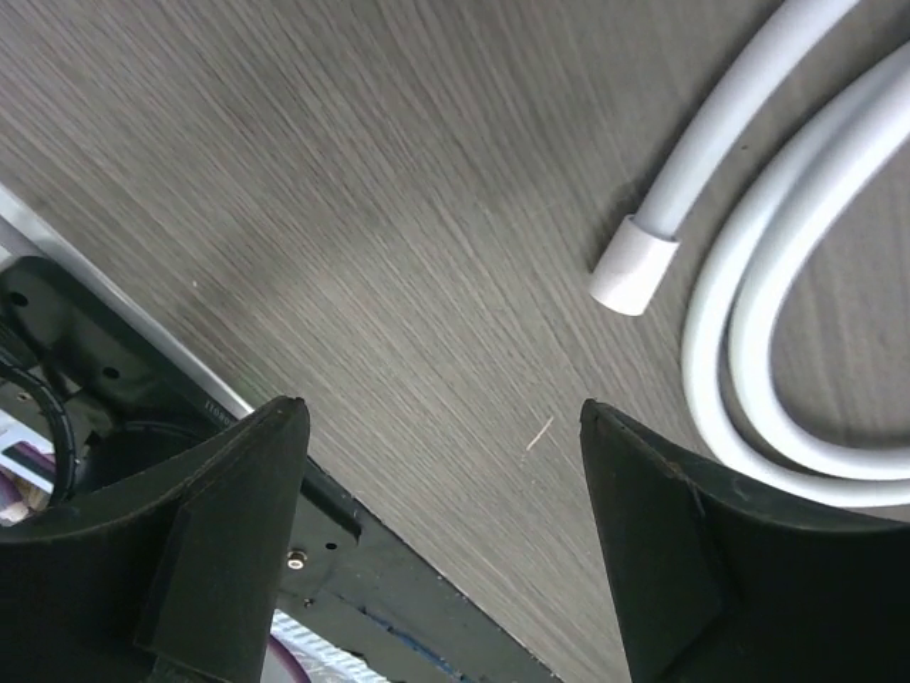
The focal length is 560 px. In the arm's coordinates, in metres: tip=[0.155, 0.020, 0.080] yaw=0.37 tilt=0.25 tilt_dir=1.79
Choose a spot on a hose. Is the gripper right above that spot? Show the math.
Hose: pixel (798, 198)
Going straight down, the gripper lands at: (437, 281)
Offset right in the picture ≈ 0.111 m
Offset up in the picture ≈ 0.040 m
Picture right, in the arm's axes = (cos(yaw), sin(yaw)) = (cos(0.37), sin(0.37)) = (0.932, 0.362)
Picture up, in the arm's axes = (-sin(yaw), cos(yaw)) = (-0.362, 0.932)
Move = offset right × picture right + offset up × picture up = 0.111 × (0.932, 0.362) + 0.040 × (-0.362, 0.932) = (0.089, 0.077) m
Target = tip + move = (0.155, 0.020) + (0.089, 0.077) = (0.244, 0.097) m
Length of the move = √(0.089² + 0.077²) = 0.118 m
Lined up (within 0.02 m)? 0.118 ≥ 0.02, so no
